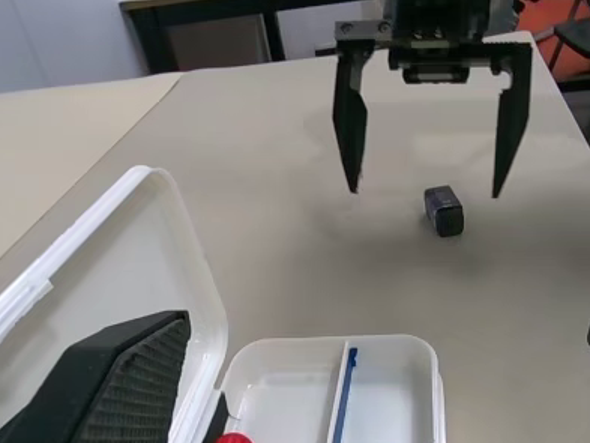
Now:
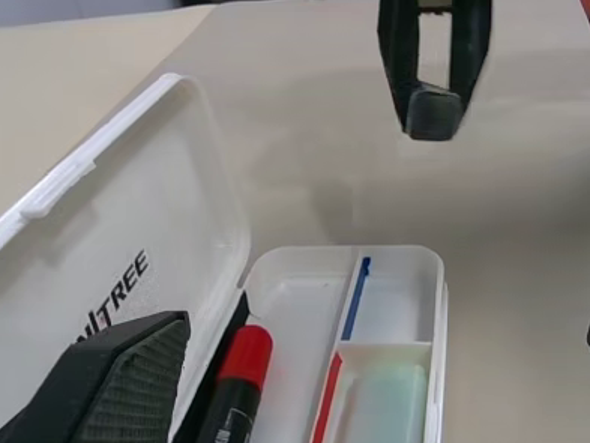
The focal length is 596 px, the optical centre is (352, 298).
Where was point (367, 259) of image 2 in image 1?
[353, 349]
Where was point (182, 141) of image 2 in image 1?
[151, 238]
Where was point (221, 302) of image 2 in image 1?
[197, 407]
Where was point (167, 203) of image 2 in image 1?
[135, 308]
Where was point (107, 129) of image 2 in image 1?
[65, 239]
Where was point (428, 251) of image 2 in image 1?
[419, 341]
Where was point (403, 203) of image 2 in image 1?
[386, 282]
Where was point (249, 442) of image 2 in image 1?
out of view
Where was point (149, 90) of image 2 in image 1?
[113, 188]
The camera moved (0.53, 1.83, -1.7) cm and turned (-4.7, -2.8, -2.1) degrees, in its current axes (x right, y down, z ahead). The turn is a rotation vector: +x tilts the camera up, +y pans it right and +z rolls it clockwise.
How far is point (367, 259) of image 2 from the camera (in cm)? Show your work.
In image 1: (353, 349)
Lens distortion: small
Corrected for the turn = (353, 349) rotated by (4.7, 2.8, 2.1) degrees = (381, 301)
Shift in y = 301 − 259 = 42 px
Pixels from centre = 301 − 298 = 3 px
Depth = (focal length × move down − pixels from centre × move ahead) / shift = (596 × 1.83 − 3 × (-1.7)) / 42 = (1090.68 − (-5.1)) / 42 = 1095.78 / 42 = 26.1 cm
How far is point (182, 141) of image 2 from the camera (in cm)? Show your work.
In image 1: (151, 238)
Lens distortion: small
Corrected for the turn = (151, 238) rotated by (4.7, 2.8, 2.1) degrees = (184, 183)
Shift in y = 183 − 141 = 42 px
Pixels from centre = 183 − 298 = -115 px
Depth = (focal length × move down − pixels from centre × move ahead) / shift = (596 × 1.83 − (-115) × (-1.7)) / 42 = (1090.68 − 195.5) / 42 = 895.18 / 42 = 21.3 cm
